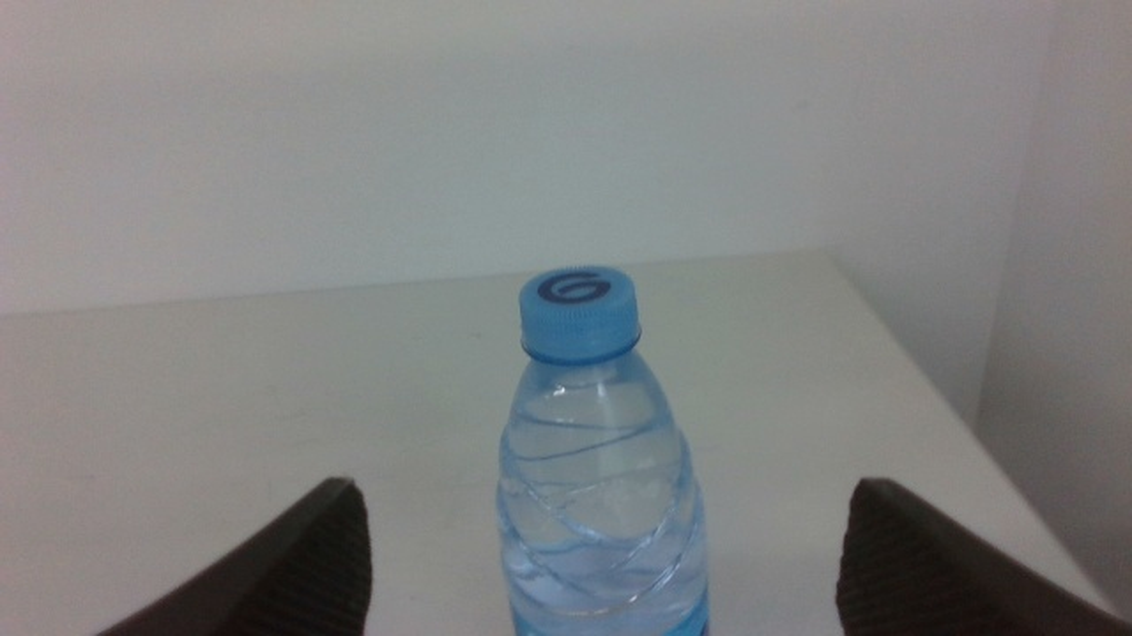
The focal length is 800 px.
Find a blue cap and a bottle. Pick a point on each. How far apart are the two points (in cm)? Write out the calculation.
Blue cap: at (575, 299), depth ≈ 20.4 cm
Bottle: at (611, 559), depth ≈ 21.7 cm
Difference in the image plane ≈ 7.1 cm
Depth difference = 21.7 - 20.4 = 1.3 cm
Straight-line distance = √(difference in the image plane² + depth difference²) = √(7.1² + 1.3²) = 7.2 cm
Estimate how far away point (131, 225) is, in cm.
59.8
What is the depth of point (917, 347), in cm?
66.7
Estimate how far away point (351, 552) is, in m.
0.110
